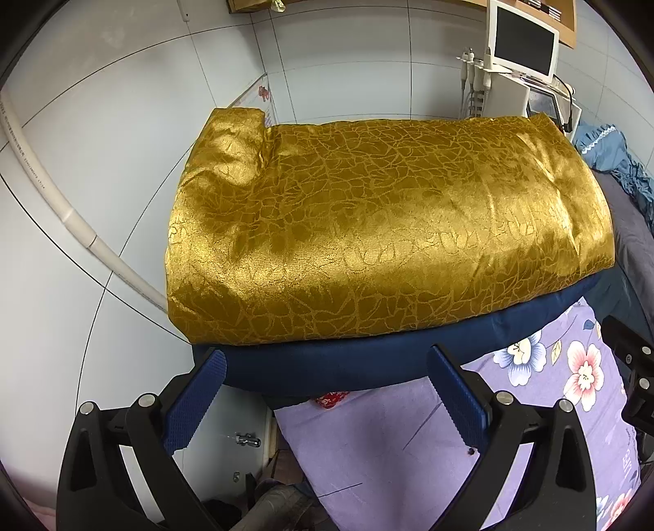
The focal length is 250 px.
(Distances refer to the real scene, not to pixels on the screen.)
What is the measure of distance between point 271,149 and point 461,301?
0.769ft

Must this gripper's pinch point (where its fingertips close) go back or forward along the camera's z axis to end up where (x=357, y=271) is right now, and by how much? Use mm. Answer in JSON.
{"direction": "forward", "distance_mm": 28}

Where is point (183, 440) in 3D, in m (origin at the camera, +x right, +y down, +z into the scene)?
(-0.048, 0.057, 0.061)

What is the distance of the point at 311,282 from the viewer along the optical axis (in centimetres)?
15.6

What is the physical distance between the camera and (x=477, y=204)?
173 millimetres

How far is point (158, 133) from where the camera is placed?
0.397 m

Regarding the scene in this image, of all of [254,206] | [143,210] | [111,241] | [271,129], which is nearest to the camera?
[254,206]

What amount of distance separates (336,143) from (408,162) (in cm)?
8.1

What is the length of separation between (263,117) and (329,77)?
109.0 cm

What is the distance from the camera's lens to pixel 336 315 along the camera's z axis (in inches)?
6.48

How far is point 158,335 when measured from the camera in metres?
0.432

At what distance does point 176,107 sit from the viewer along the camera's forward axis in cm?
43.4

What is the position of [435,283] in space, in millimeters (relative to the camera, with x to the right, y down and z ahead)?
(77, 6, 164)

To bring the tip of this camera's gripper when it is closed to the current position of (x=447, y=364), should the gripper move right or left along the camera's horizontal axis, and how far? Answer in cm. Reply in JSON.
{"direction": "right", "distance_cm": 5.0}

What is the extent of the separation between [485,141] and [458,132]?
0.034m

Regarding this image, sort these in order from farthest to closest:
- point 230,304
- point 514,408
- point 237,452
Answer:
point 237,452, point 230,304, point 514,408

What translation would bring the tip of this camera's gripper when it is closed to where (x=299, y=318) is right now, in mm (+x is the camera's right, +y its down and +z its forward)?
(-17, -6, 32)

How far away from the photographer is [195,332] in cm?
17.3

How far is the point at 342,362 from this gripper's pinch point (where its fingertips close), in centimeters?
7.9

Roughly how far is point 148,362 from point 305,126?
1.650 feet

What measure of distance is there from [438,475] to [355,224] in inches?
16.73

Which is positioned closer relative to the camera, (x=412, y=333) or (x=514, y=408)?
(x=514, y=408)

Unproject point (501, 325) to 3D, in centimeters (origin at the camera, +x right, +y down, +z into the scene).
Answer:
(18.8, 5.5, 21.6)

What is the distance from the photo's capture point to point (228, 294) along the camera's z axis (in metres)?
0.155

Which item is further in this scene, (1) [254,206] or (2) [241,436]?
(2) [241,436]

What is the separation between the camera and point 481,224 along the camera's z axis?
0.168 meters
